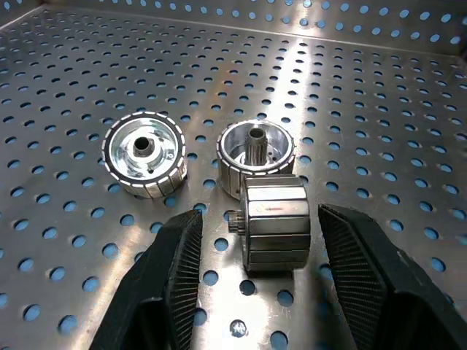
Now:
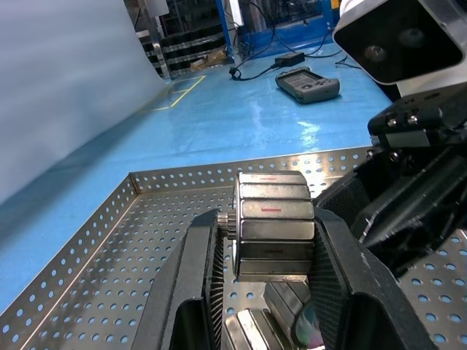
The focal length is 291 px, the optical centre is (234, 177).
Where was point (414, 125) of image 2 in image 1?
moved
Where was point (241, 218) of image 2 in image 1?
moved
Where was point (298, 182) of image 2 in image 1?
on the gripper
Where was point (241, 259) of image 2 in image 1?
on the gripper
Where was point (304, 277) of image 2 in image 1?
on the gripper
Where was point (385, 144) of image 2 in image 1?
moved
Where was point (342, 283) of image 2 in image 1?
on the gripper
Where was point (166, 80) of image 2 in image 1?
out of view
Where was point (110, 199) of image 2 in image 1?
out of view
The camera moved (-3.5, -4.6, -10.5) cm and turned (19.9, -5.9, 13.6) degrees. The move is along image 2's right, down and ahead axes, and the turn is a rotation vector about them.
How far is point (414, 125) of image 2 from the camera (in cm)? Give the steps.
In image 1: it moved, so can't triangulate
Depth ≈ 12.6 cm
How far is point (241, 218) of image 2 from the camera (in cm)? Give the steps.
In image 1: it moved, so can't triangulate
Depth ≈ 8.7 cm
